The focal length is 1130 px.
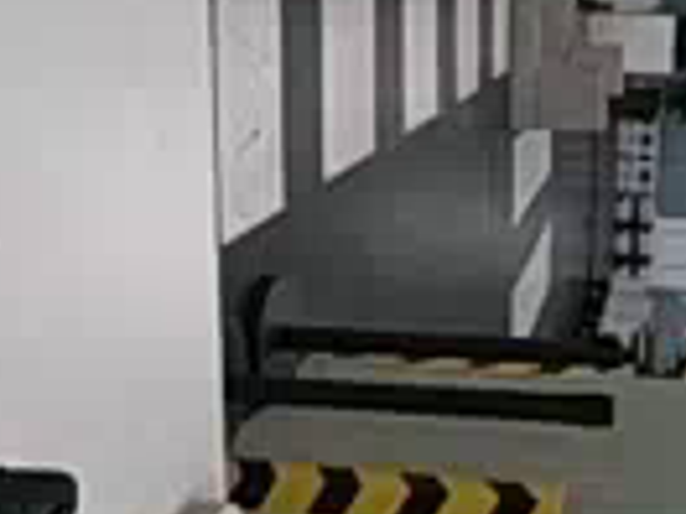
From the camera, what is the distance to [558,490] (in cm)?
240.5

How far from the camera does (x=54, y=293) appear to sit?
19.96 inches

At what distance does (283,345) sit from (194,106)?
228.8cm

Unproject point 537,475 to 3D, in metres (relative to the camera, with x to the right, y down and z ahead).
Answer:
(0.438, 0.480, 2.536)

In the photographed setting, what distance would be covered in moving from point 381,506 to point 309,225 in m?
0.96

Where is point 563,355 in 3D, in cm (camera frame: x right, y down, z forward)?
(54.0, 23.7, 273.6)

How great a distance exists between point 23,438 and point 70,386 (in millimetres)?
38

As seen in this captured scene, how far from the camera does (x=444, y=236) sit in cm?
499.0

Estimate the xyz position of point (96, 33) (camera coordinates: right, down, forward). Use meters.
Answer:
(-0.110, -0.102, 0.523)

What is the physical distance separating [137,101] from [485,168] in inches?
211.73

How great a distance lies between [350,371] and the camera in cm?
306.9

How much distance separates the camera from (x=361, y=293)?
3.75 m

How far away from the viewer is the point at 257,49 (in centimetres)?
272.1

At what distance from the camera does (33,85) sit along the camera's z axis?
0.48m

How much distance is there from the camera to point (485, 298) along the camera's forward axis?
6112 mm

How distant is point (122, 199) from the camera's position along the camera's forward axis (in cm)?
55.7
